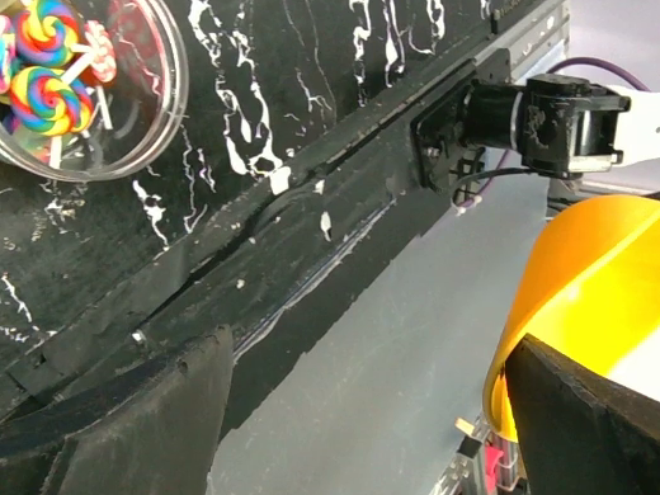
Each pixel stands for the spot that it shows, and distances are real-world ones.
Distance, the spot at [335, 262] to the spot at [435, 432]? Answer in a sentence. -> Going straight from the spot at [335, 262] to the spot at [435, 432] covers 35.5cm.
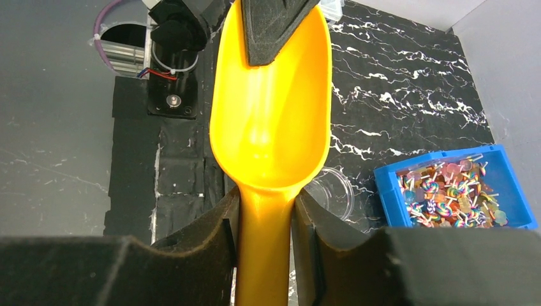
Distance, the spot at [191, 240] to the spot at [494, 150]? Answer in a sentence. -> Going straight from the spot at [191, 240] to the spot at [494, 150] covers 59.0cm.
